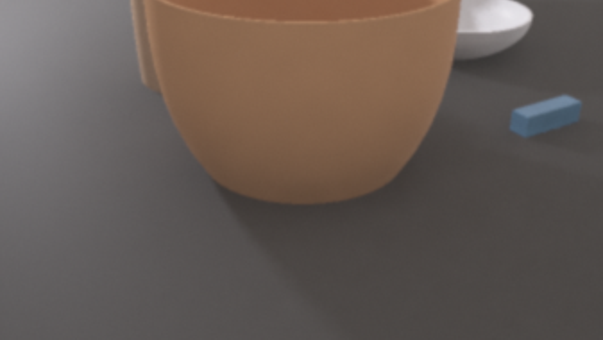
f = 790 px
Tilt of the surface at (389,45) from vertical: 1°
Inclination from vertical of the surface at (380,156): 21°
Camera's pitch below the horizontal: 27°
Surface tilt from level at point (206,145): 70°
